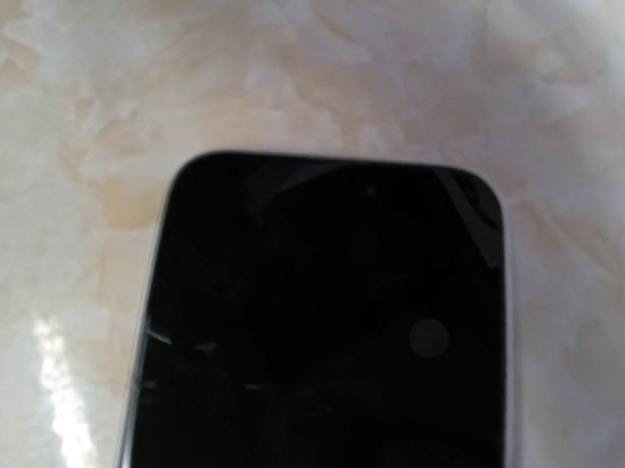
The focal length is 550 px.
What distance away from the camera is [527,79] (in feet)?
0.45

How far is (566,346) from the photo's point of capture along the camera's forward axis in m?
0.11

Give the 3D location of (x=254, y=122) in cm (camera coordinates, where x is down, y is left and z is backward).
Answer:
(-2.7, 1.4, -13.0)

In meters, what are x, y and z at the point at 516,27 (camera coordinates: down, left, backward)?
(-0.058, -0.057, -0.143)

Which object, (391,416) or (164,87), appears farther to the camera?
(164,87)

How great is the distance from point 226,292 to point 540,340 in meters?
0.07

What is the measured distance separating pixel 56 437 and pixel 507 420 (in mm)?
91

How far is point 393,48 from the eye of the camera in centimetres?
13.9

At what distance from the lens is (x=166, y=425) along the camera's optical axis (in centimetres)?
10.1

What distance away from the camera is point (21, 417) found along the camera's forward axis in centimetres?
10.3

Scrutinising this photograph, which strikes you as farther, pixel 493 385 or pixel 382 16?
pixel 382 16

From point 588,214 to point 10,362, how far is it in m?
0.13

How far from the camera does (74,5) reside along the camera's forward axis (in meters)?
0.15

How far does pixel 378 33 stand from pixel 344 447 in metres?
0.10

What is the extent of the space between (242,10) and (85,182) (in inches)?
2.54

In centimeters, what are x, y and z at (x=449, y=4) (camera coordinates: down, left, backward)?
(-6.5, -3.9, -14.6)

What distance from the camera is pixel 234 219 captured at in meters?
0.12

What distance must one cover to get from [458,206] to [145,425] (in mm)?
80

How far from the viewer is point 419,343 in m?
0.11

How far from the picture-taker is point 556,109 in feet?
0.43
